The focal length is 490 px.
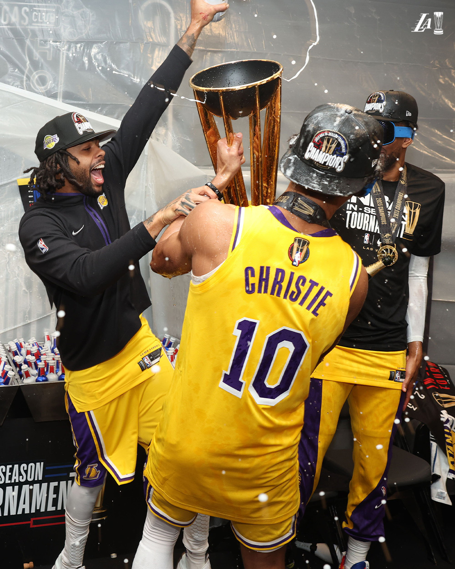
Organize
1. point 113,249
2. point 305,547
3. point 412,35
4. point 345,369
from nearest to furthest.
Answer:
point 113,249 < point 345,369 < point 305,547 < point 412,35

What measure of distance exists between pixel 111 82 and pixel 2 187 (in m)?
0.94

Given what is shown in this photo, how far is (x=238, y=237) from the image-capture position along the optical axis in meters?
1.38

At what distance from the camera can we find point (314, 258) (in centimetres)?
142

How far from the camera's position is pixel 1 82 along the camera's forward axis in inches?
116

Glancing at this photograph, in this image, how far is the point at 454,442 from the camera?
290 cm

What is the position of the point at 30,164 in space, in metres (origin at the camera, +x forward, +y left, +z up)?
(3.03, 1.21, 0.74)

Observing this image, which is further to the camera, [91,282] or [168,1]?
[168,1]

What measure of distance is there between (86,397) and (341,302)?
1.26 metres

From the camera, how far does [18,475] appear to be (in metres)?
2.53

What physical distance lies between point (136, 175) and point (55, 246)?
4.44ft

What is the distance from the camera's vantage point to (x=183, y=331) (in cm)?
159

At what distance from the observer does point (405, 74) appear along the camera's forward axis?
129 inches

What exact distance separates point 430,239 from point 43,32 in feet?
8.22

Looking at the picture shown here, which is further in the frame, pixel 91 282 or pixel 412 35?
pixel 412 35

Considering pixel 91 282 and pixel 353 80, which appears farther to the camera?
pixel 353 80

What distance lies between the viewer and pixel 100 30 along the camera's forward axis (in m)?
2.99

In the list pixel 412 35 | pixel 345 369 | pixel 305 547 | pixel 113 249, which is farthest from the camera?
pixel 412 35

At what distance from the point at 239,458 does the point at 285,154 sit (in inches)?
37.7

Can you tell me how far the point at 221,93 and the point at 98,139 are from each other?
714mm

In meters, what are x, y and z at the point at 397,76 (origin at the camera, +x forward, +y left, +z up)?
(3.28, -1.13, 1.39)

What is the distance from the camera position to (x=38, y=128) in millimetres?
2908

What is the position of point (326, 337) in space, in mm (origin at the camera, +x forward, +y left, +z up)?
(1510, -302, -163)
